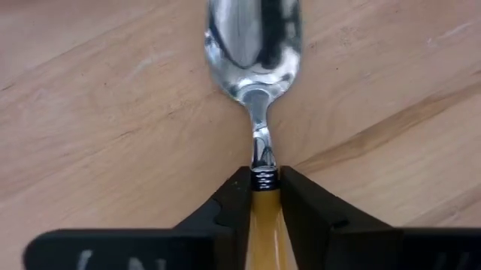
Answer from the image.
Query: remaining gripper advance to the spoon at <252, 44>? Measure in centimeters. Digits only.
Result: 1.3
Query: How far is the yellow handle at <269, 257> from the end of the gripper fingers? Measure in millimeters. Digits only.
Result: 34
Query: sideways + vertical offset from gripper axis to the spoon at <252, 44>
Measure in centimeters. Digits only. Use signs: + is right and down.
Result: (-0.6, -5.7)
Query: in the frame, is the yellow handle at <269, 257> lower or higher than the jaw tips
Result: lower
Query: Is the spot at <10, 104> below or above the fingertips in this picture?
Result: above
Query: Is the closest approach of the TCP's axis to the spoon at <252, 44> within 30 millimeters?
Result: no
